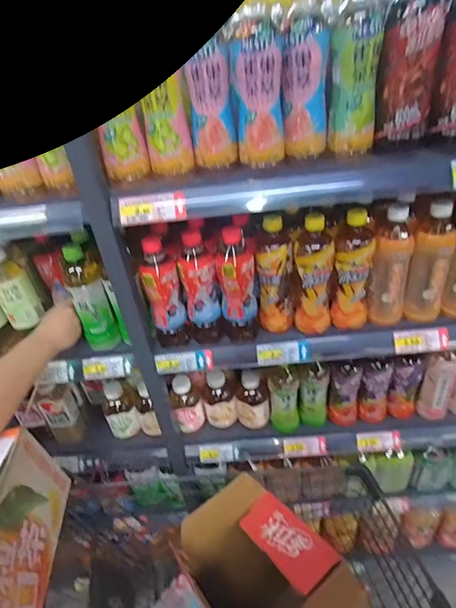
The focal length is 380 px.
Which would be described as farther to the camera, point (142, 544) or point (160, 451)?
point (142, 544)

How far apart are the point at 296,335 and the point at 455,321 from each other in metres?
0.288

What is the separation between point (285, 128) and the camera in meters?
0.537

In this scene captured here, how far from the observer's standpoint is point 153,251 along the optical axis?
608mm

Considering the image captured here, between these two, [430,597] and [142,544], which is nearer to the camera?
[430,597]

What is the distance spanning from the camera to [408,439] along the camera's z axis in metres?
0.925

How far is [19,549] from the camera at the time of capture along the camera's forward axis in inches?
19.55

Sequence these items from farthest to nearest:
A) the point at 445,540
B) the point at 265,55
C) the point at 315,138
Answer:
the point at 445,540, the point at 315,138, the point at 265,55

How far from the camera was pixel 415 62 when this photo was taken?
475 mm

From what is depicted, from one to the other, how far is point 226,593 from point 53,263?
77.6cm

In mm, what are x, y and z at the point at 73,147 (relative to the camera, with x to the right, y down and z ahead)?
(-200, -202, 494)

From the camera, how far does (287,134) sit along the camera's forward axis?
0.540m

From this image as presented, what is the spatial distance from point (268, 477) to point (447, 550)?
0.738m

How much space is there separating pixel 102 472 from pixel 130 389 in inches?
9.11

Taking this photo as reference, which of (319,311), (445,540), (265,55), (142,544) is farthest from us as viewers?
(445,540)

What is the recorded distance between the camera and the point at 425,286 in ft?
2.153

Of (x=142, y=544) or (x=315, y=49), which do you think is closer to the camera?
(x=315, y=49)

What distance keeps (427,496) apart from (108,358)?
0.916 metres

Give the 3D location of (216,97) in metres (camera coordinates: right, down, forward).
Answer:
(-0.015, -0.274, 0.505)

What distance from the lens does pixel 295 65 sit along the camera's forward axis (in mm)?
489

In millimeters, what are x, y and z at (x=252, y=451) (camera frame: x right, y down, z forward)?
(58, 347, 898)

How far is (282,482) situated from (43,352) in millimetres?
647

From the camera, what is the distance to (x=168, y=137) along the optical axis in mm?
525
